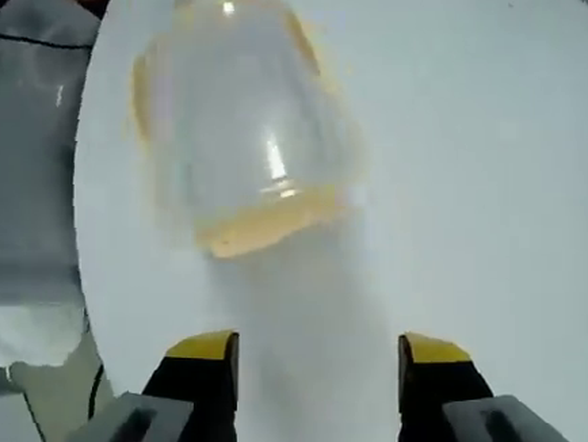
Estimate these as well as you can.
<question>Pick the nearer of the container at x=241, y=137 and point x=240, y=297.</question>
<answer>Point x=240, y=297.</answer>
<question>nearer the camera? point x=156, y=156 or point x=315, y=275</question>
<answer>Point x=315, y=275.</answer>
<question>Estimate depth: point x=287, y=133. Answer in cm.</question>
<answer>21.5 cm.</answer>
